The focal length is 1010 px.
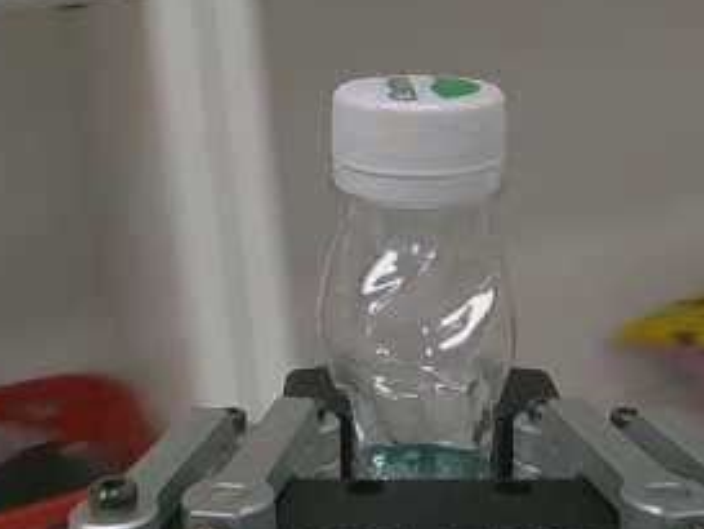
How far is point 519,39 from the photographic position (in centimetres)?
69.2

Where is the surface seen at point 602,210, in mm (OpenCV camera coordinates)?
(186, -41, 746)

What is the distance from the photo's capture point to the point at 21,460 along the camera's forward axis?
586 mm

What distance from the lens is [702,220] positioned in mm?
784

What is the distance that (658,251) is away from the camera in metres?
0.773

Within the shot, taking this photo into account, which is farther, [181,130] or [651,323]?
[651,323]

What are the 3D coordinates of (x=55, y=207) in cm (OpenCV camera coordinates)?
(-17.4, -3.4, 59.6)

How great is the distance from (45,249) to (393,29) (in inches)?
10.23

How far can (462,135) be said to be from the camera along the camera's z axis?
6.37 inches

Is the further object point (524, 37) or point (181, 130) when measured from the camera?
point (524, 37)

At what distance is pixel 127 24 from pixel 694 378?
21.58 inches

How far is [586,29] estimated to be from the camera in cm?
71.0

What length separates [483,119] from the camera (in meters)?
0.163

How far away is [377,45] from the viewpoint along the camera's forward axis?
653mm

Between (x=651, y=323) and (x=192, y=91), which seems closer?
(x=192, y=91)

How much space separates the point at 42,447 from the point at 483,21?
390mm

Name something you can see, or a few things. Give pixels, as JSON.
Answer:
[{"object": "small clear plastic bottle", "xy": [416, 269]}]

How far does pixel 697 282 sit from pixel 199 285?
0.521 meters
